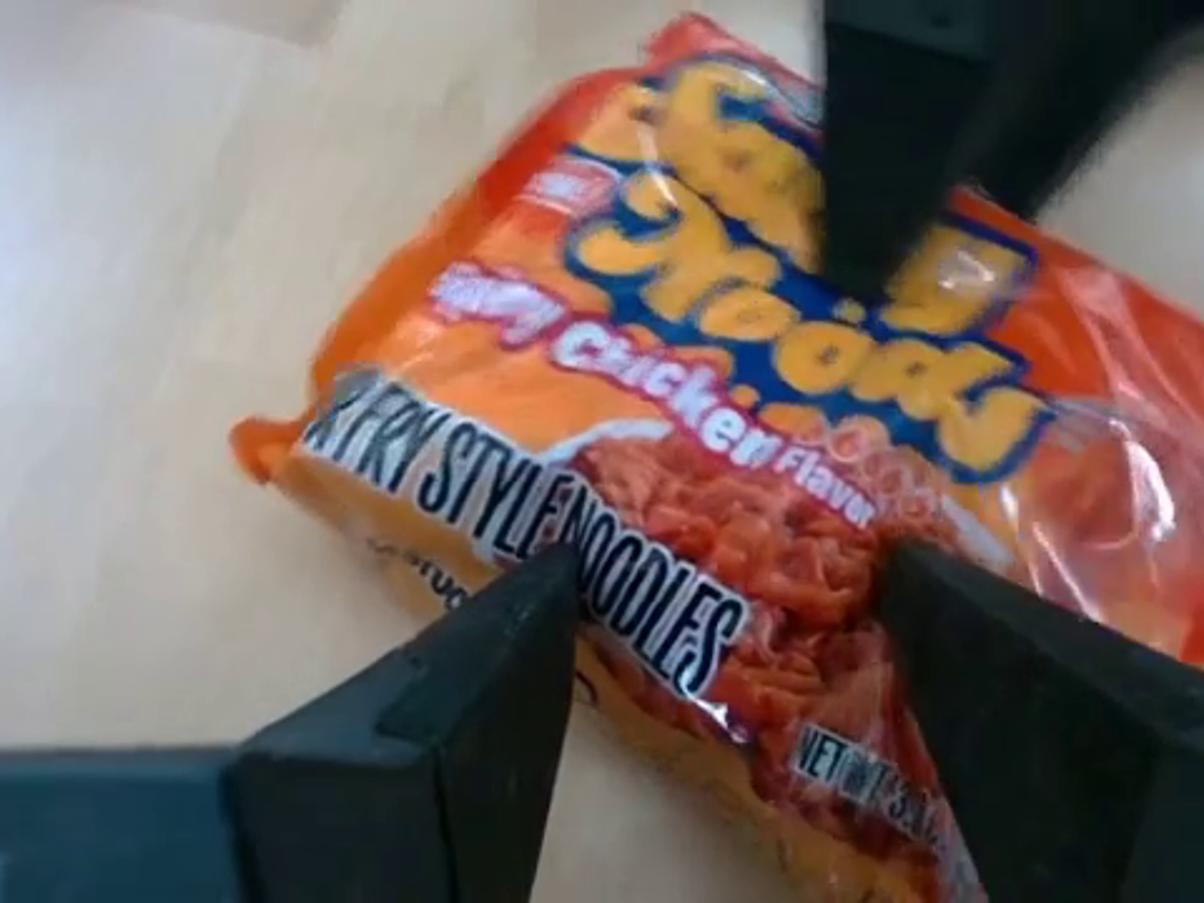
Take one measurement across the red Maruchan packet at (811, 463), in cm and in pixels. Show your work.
Actual size ~ 9.7 cm
Edge pixels: (620, 726), (996, 209)
Apparent size = sqrt((996 - 620)**2 + (726 - 209)**2) = 639 px
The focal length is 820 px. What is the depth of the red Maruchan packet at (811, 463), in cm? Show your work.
Depth = focal length * actual size / apparent size = 820 * 9.7 / 639 = 12.4 cm
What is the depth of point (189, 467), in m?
0.129
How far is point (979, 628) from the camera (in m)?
0.084
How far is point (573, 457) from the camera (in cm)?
11.0
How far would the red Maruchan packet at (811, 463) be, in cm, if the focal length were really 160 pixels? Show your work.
Depth = focal length * actual size / apparent size = 160 * 9.7 / 639 = 2.4 cm
